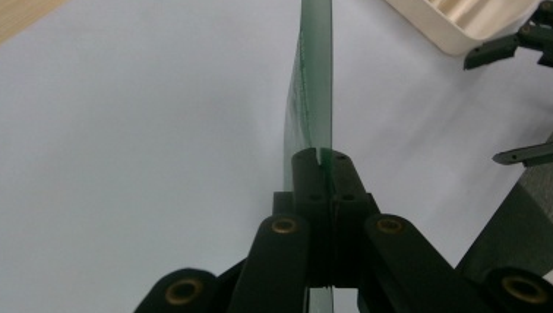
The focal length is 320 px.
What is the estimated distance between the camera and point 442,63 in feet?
1.231

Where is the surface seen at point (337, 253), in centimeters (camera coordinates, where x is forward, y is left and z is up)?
(8.2, -1.6, -2.5)

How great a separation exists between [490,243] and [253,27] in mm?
578

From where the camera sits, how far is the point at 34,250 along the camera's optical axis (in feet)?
0.990

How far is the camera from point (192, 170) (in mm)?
327

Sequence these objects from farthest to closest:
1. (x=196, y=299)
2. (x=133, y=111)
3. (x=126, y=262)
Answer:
1. (x=133, y=111)
2. (x=126, y=262)
3. (x=196, y=299)

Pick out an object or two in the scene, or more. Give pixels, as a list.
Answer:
- pouch (315,89)

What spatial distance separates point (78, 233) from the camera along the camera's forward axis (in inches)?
12.10

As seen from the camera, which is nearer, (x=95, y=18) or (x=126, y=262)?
(x=126, y=262)

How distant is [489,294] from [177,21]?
0.380 meters

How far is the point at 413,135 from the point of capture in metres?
0.355

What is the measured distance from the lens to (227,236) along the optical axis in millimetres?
317

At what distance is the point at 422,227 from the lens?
33.6 centimetres

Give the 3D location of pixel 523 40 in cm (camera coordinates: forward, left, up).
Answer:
(24.5, -19.8, 9.4)

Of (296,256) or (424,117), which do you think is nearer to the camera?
(296,256)

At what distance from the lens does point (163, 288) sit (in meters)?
0.060

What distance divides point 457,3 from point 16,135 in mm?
516

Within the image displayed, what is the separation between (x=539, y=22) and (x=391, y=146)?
165 mm
